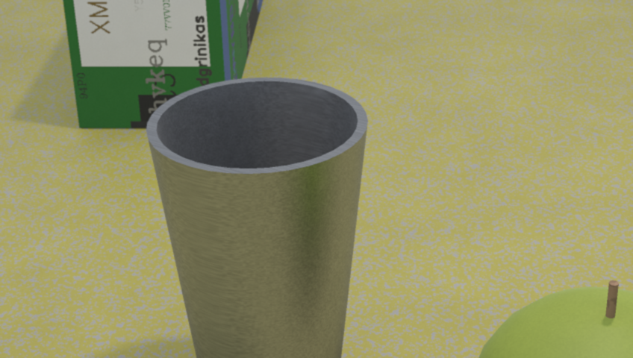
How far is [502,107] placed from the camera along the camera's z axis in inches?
23.29

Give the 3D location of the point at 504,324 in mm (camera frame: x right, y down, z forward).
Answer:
(52, 40, 339)

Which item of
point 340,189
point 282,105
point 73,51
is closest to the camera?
point 340,189

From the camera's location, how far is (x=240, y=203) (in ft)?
1.135

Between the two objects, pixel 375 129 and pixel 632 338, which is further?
pixel 375 129

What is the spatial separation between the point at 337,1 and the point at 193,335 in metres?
0.372

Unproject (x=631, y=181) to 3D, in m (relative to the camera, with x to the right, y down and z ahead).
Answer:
(0.134, 0.001, 0.524)

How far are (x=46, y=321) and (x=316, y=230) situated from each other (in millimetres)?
134

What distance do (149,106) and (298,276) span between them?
0.231 m

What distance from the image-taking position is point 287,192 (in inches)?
13.59

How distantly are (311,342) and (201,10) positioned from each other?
0.711 feet

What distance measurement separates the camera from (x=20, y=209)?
20.30 inches

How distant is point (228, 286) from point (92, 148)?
0.218m

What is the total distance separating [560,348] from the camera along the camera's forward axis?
1.031 ft

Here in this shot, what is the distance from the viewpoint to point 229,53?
1.905ft

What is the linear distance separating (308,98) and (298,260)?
6.0 centimetres

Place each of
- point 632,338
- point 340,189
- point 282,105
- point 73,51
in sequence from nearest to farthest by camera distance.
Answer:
point 632,338 → point 340,189 → point 282,105 → point 73,51

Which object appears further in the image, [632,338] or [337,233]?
[337,233]

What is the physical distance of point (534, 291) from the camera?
45.2 cm

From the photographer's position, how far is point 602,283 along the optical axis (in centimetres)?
45.5

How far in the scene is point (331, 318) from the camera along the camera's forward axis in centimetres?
38.3

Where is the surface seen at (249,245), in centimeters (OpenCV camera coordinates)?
(-1.9, 1.9, 35.4)

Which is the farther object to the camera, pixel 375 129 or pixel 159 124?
pixel 375 129
